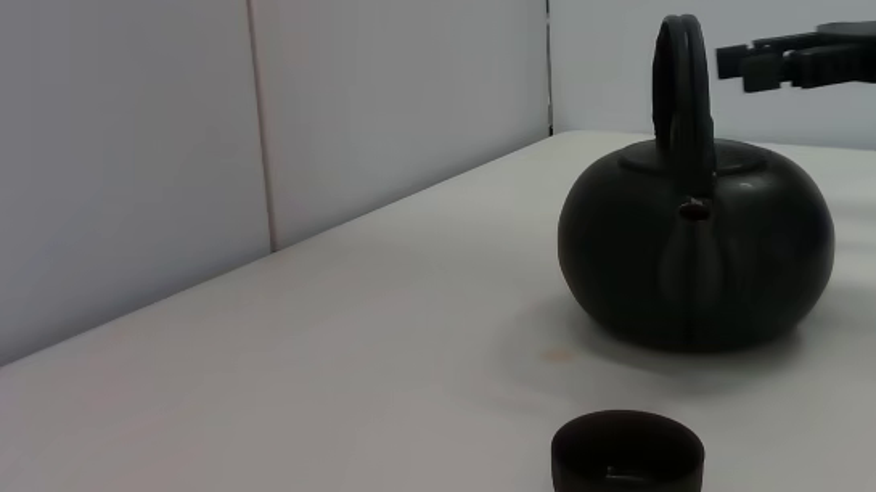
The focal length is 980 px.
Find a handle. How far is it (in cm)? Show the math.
Position in the image: (683, 97)
Endpoints: (672, 15), (690, 194)
Size in pixels = √((690 - 672)² + (194 - 15)²) = 180 px
Physical size ≈ 8.5 cm
Depth = focal length × physical size / size in pixels = 980 × 8.5 / 180 = 46.3 cm
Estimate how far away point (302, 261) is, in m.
0.631
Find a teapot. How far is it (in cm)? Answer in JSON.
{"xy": [695, 241], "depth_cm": 42.7}
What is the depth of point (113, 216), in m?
0.546
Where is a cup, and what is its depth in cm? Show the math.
Position in the image: (627, 471)
Endpoints: (552, 477), (701, 477)
Size in pixels = 701 - 552 = 149 px
Physical size ≈ 4.9 cm
Depth = focal length × physical size / size in pixels = 980 × 4.9 / 149 = 32.2 cm
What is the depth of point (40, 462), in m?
0.400
